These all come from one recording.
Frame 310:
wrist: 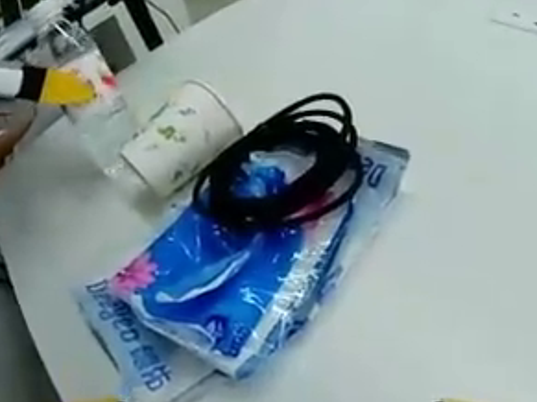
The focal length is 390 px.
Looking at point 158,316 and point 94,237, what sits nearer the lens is point 158,316.
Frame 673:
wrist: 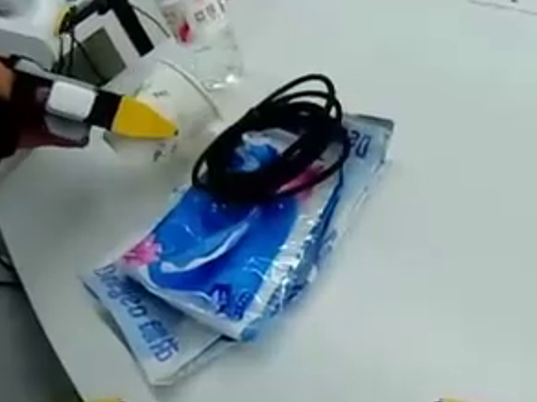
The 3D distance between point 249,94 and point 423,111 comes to seven inches.
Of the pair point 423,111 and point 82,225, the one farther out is point 82,225.
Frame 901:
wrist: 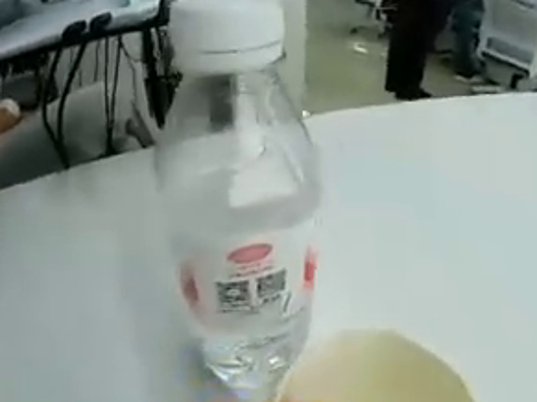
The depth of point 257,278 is five inches.
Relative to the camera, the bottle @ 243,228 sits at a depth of four inches.
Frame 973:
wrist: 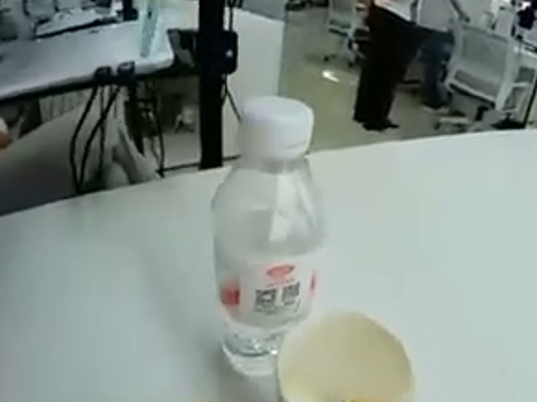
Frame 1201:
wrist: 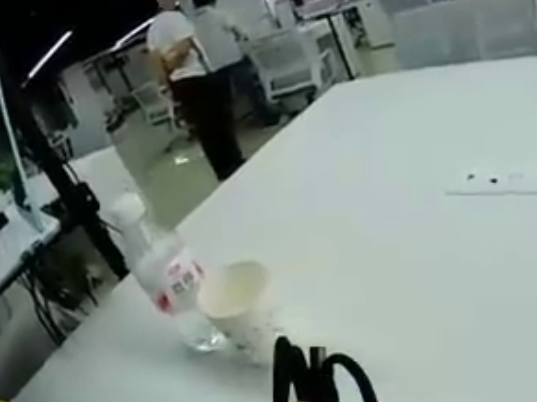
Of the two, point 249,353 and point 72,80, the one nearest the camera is point 249,353.
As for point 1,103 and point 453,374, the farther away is point 1,103.
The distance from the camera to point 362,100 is thirty-five inches.
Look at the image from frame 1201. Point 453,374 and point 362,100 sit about thirty inches from each other.
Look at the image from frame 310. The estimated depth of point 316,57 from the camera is sixteen inches.
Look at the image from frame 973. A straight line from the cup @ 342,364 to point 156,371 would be five inches long.
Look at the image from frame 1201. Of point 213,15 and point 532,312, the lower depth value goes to point 532,312.
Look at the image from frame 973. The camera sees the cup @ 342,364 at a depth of seven inches.
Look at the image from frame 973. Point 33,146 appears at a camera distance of thirty-one inches.
